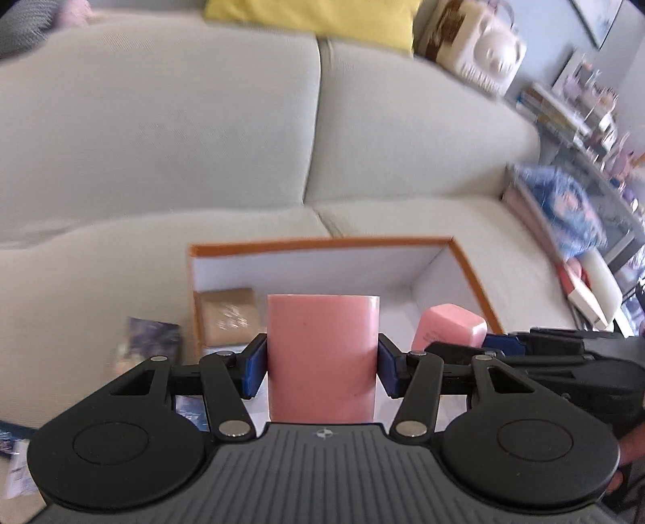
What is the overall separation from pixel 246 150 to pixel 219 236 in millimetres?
117

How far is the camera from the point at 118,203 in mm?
299

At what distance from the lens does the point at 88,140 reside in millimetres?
229

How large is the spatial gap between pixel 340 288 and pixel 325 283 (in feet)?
0.088

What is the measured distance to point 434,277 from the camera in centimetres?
32.3

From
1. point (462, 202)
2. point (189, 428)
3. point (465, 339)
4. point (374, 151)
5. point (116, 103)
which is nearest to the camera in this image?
point (189, 428)

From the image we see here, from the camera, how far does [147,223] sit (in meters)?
0.339

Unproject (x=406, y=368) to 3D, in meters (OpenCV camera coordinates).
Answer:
(0.030, 0.034, 0.098)

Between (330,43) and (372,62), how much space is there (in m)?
0.074

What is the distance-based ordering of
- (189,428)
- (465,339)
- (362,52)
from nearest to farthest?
(189,428)
(465,339)
(362,52)

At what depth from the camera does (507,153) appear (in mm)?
600

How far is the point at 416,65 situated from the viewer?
1.339ft

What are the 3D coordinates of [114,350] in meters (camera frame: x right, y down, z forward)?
(-0.203, 0.077, 0.229)

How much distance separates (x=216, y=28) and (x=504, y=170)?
70.8cm

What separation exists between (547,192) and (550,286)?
0.230m

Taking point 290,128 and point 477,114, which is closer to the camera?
point 290,128

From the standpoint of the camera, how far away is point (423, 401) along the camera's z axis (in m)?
0.069

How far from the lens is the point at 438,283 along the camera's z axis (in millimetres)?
318

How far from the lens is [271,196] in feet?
1.397

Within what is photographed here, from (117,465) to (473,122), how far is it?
69.2 cm

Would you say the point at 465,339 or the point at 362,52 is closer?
the point at 465,339

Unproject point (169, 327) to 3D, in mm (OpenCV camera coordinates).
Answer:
(-146, 54, 251)

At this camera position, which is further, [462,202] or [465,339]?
[462,202]
